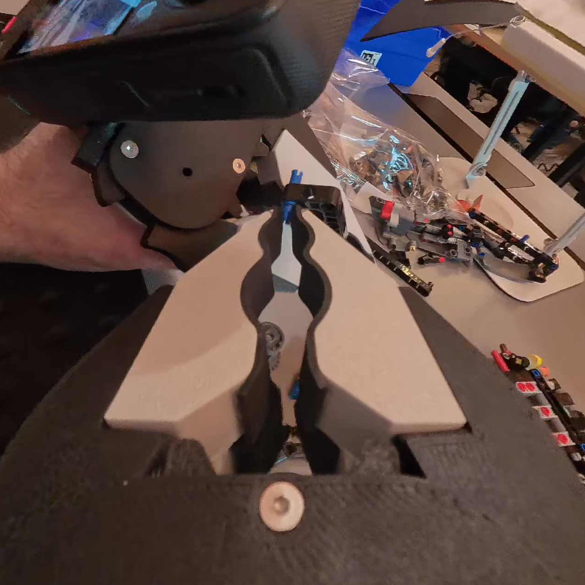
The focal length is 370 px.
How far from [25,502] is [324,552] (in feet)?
0.140

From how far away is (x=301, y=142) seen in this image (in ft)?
0.558

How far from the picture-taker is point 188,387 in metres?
0.071

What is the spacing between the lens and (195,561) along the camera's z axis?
0.159ft

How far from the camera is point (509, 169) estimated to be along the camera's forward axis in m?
0.579

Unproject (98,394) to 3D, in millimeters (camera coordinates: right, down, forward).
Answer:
(-35, 17, 70)

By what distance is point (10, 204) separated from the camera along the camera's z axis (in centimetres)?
15.7

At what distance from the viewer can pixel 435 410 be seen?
0.069 metres

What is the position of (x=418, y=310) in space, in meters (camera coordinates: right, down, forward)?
(0.029, 0.003, 0.089)

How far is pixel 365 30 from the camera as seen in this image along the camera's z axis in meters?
0.517

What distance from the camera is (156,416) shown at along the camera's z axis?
2.64 inches

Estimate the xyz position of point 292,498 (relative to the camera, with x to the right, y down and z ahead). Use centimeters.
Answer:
(0.0, 2.8, 5.6)

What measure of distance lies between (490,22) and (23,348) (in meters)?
0.492

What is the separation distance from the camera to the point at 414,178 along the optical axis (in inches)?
14.86
